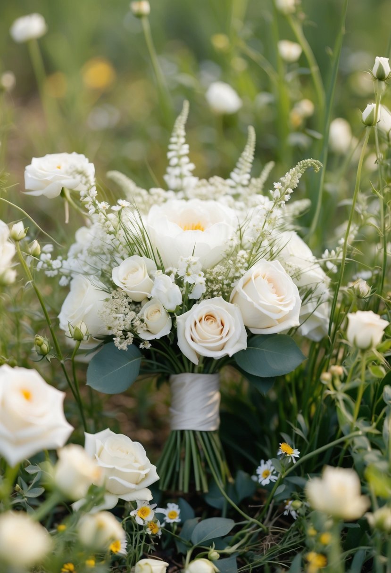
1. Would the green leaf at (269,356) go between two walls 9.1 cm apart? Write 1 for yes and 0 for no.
1
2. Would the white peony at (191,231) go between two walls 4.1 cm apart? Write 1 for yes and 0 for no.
0
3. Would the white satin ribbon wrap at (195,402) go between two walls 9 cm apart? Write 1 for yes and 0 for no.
1
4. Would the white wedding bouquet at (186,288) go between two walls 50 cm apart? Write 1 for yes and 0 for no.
1
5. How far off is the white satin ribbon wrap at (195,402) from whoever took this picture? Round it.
The camera sees the white satin ribbon wrap at (195,402) at a depth of 93 cm.
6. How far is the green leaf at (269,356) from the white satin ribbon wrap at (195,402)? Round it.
Between the green leaf at (269,356) and the white satin ribbon wrap at (195,402), the distance is 11 cm.
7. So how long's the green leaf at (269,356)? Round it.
Tip to tip, the green leaf at (269,356) measures about 7 cm.
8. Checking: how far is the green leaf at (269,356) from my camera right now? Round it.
In this image, the depth of the green leaf at (269,356) is roughly 88 cm.
